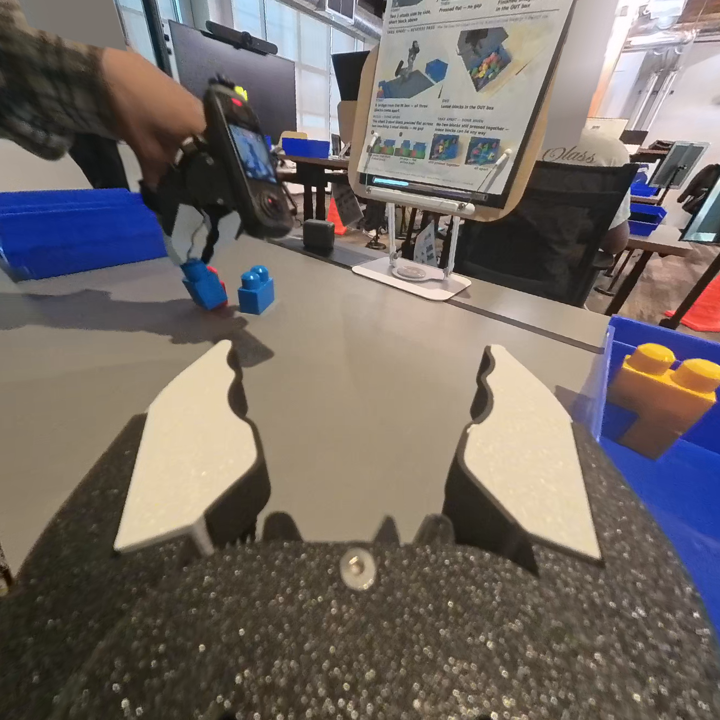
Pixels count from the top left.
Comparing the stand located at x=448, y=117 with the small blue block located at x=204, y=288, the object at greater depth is the stand.
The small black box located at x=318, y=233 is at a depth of 29.7 inches.
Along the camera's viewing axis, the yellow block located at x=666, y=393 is 10.2 inches out.
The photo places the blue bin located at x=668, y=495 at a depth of 10.1 inches.
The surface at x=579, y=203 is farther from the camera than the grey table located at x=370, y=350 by 21.0 inches.
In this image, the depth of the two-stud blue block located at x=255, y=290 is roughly 17.6 inches.
